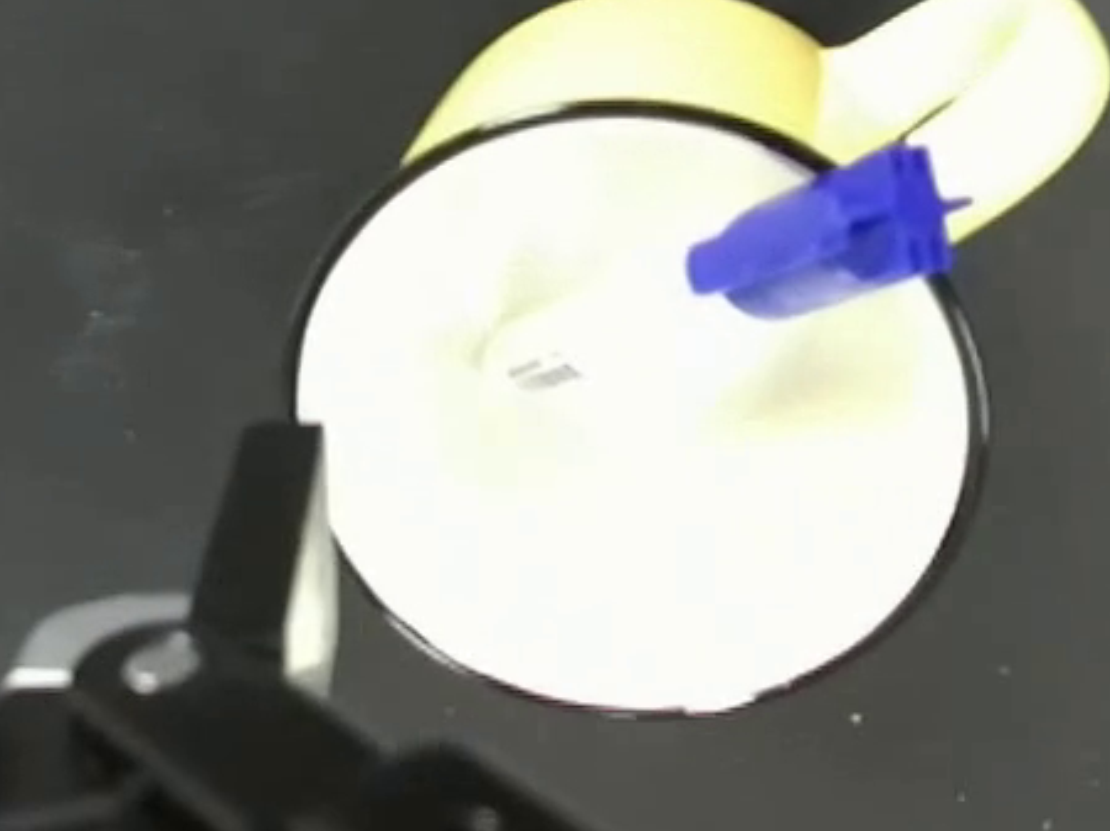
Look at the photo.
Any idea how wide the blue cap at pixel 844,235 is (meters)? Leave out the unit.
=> 0.014
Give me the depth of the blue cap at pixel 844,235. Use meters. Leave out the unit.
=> 0.212
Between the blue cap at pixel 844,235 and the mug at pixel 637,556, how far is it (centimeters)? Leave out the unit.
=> 6.8
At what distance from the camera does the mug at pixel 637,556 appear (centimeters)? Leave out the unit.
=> 25.8
